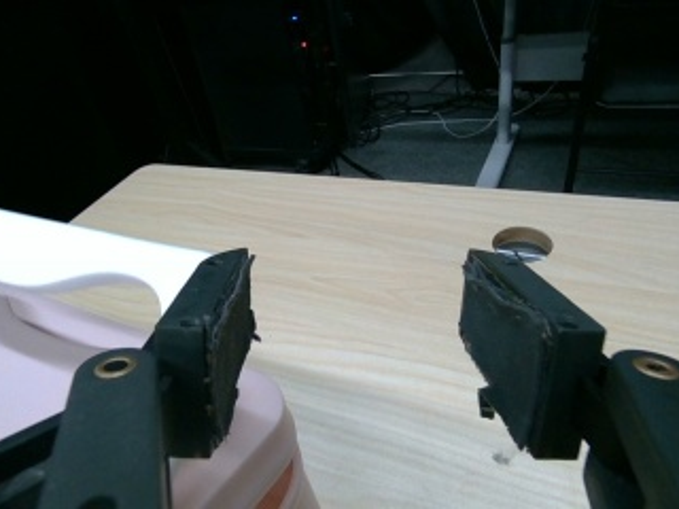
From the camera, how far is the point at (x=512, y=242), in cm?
~43.4 centimetres.
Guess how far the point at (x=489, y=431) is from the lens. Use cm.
~29.4 centimetres.
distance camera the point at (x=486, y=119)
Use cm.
~189.2 centimetres.
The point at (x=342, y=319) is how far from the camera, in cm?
~38.5 centimetres.
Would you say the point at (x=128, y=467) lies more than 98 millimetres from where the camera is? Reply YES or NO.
NO.
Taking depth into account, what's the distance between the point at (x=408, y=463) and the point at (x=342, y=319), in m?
~0.130 metres.
